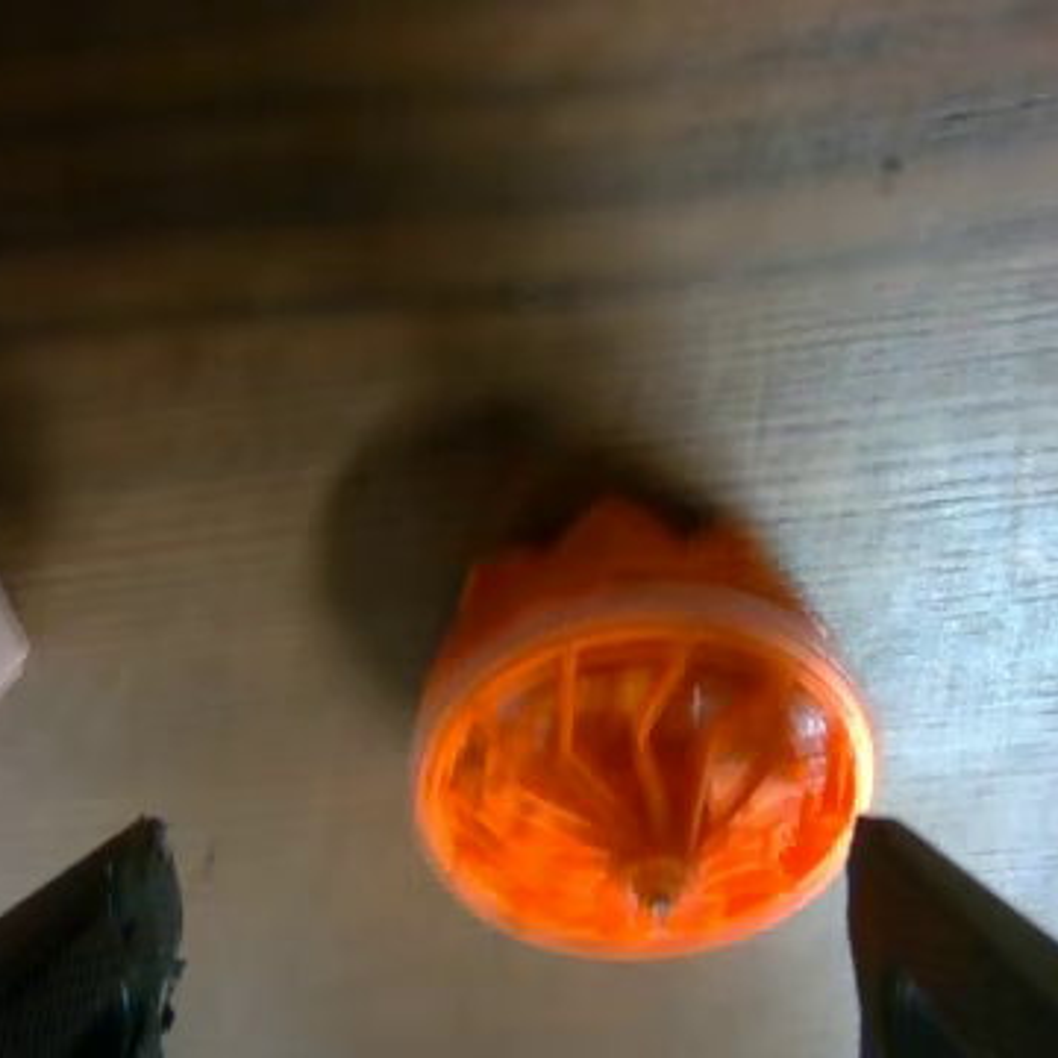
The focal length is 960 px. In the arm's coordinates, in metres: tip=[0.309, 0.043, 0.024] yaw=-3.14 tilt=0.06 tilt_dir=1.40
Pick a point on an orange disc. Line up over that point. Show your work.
Orange disc: at (645, 777)
Where the gripper would land: (488, 813)
Offset right in the picture ≈ 0.016 m
Offset up in the picture ≈ 0.008 m
Picture right, in the arm's axes = (cos(yaw), sin(yaw)) = (cos(-3.14), sin(-3.14)) = (-1.000, -0.002)
Picture up, in the arm's axes = (-sin(yaw), cos(yaw)) = (0.002, -1.000)
Move = offset right · picture right + offset up · picture up = 0.016 · (-1.000, -0.002) + 0.008 · (0.002, -1.000) = (-0.016, -0.008) m
Target = tip + move = (0.309, 0.043) + (-0.016, -0.008) = (0.293, 0.035) m
Distance to move = √((-0.016)² + (-0.008)²) = 0.018 m
Lined up before moving (within 0.02 m)? 0.018 < 0.02, so yes
